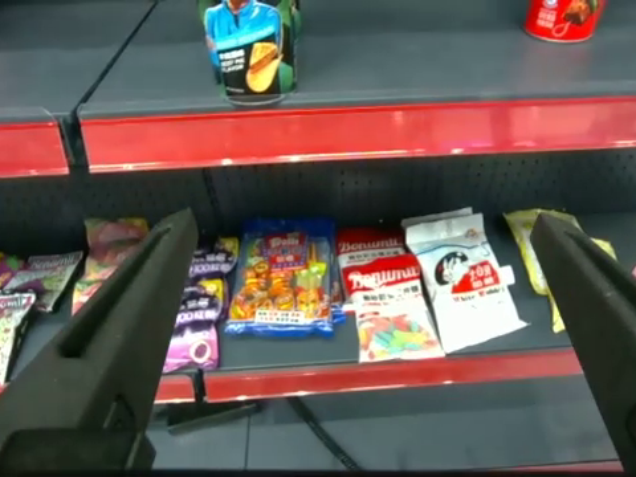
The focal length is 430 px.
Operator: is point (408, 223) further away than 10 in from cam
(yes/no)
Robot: yes
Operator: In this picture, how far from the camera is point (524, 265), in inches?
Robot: 29.2 in
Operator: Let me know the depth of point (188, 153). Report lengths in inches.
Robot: 13.5 in
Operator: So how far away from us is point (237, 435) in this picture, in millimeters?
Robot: 950 mm
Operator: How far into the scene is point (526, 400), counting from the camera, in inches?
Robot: 38.5 in
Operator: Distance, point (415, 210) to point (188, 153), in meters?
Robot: 0.550 m
